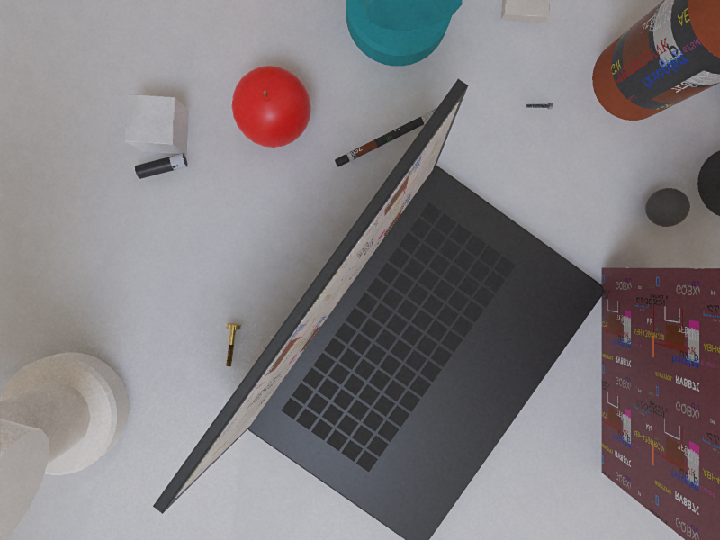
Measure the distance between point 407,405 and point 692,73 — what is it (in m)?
0.394

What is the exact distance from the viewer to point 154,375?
543mm

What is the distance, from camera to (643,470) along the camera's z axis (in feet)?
1.566

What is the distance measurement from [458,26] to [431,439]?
43.5cm

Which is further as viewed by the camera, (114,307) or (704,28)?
(114,307)

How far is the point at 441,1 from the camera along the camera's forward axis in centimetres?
43.3

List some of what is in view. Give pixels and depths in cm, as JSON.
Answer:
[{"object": "battery", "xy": [161, 166], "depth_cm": 52.8}, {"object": "ball", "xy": [667, 207], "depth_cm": 52.0}, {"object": "pen", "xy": [384, 139], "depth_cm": 53.9}, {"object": "block", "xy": [157, 124], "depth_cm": 49.6}]

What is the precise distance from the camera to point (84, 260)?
0.540 m

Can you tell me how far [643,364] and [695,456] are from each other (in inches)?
3.62

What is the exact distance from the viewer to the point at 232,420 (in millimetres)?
346

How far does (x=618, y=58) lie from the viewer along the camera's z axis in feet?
1.641

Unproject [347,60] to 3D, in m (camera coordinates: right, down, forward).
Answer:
(-0.013, -0.220, 0.546)

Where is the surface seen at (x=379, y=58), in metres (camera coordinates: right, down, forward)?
(0.020, -0.217, 0.534)

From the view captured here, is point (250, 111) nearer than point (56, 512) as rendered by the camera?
Yes

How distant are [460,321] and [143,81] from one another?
0.413 metres

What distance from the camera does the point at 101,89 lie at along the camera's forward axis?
1.769 ft

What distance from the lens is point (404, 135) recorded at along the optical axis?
0.549m

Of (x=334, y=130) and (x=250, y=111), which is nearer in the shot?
(x=250, y=111)
